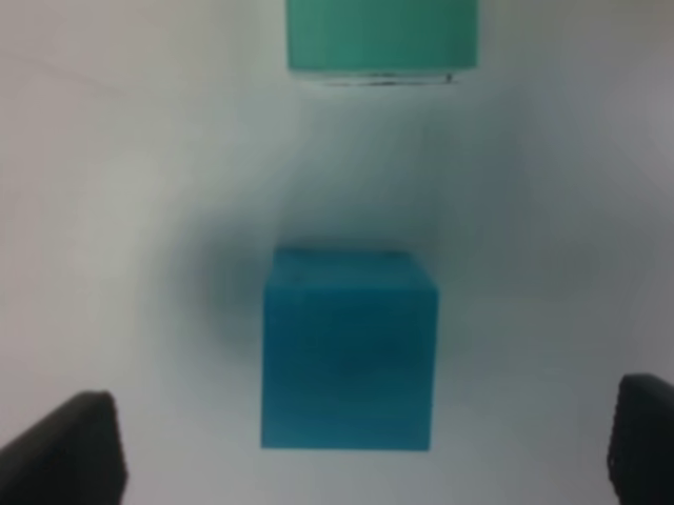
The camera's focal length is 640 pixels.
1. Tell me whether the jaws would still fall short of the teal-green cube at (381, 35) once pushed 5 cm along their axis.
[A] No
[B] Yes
A
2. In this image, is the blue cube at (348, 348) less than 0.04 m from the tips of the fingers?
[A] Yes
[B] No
A
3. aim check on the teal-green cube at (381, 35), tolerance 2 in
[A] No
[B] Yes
A
